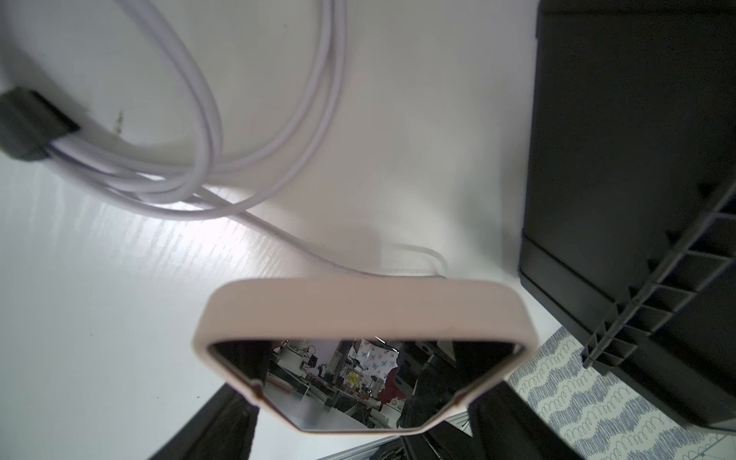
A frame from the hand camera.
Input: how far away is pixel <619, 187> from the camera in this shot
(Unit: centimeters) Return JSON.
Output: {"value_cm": 13.9}
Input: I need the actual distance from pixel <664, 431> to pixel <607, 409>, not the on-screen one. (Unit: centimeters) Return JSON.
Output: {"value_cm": 7.3}
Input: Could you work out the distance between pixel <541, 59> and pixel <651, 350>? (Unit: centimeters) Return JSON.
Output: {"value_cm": 19.8}
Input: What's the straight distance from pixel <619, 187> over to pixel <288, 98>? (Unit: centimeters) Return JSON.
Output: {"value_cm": 17.6}
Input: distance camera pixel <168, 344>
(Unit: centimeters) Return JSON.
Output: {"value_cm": 14.4}
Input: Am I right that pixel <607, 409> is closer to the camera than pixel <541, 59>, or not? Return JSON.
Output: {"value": false}
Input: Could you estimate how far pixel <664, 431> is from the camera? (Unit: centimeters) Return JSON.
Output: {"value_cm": 45.7}
